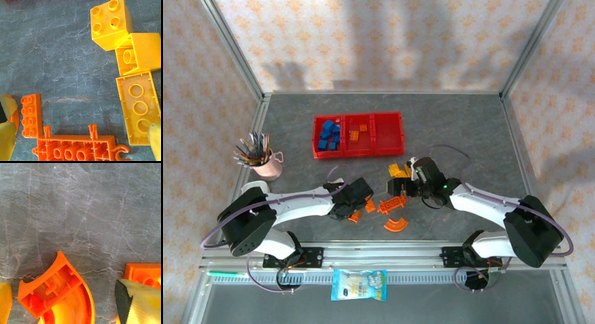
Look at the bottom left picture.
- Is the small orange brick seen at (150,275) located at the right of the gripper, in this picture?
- yep
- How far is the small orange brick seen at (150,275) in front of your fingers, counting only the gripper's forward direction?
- Around 0.3 inches forward.
